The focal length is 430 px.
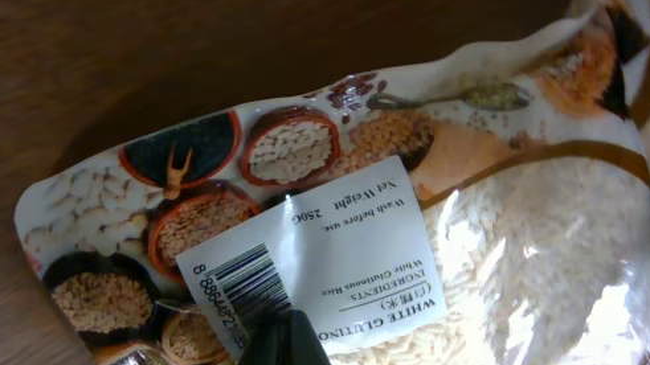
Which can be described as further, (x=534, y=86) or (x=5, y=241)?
(x=534, y=86)

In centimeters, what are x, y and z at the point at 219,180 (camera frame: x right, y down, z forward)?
(-2.1, 0.0, 8.3)

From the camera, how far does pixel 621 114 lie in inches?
4.21

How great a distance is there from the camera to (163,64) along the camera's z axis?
0.084 meters

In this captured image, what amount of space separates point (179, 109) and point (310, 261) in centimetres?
4.1

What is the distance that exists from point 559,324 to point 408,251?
1.59 inches

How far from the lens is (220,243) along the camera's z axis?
0.084 metres

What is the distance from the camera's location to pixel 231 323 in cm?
8.7

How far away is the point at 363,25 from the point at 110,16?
5.6 cm

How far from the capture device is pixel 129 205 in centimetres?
7.9

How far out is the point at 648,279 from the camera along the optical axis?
0.104 metres

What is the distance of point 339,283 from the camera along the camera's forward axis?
0.294 ft

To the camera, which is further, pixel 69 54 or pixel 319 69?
pixel 319 69

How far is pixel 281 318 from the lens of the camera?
3.46 inches

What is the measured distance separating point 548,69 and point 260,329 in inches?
3.39

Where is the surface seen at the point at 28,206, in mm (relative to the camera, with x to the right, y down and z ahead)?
(-56, 5, 76)

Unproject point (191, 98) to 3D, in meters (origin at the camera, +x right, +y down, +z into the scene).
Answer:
(-0.028, -0.018, 0.088)

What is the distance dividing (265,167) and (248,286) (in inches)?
0.96

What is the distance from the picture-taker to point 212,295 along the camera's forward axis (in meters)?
0.085

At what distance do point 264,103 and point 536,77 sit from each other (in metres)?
0.063

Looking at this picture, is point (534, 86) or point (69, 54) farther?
point (534, 86)
